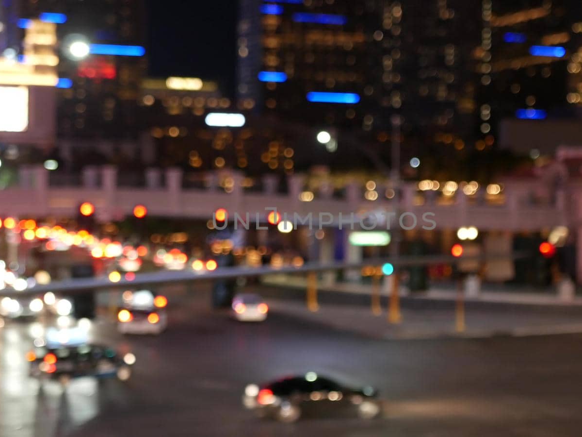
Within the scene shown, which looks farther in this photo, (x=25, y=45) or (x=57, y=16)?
(x=57, y=16)

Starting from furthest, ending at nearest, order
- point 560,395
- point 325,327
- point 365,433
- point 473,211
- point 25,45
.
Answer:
point 473,211
point 325,327
point 25,45
point 560,395
point 365,433

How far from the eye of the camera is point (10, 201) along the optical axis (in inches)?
1585

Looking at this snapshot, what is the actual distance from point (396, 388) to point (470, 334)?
11.4 m

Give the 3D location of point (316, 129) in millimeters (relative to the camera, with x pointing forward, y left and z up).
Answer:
(39176, -985, 3375)

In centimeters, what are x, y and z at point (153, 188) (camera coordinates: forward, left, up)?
(4442, 588, 130)

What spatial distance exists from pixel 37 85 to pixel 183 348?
1016 cm

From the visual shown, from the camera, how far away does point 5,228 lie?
65.1 meters

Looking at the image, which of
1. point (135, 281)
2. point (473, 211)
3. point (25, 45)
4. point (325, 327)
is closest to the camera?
point (135, 281)

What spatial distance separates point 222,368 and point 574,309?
18.0 meters

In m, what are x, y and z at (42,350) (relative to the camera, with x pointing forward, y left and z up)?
(25.60, 6.11, -3.25)

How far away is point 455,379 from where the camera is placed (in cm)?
2635

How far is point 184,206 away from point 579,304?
55.3 ft

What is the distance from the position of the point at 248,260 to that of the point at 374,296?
1644 cm

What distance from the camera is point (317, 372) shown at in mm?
25836

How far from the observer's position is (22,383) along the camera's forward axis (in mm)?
25509

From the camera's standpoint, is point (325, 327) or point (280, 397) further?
point (325, 327)

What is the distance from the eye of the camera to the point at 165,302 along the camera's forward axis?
136 ft

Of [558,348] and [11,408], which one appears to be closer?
[11,408]

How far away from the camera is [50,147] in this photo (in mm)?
65430

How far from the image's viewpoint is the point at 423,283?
20055 mm

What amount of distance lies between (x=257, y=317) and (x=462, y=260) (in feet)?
79.8

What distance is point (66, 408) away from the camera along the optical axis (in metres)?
22.2
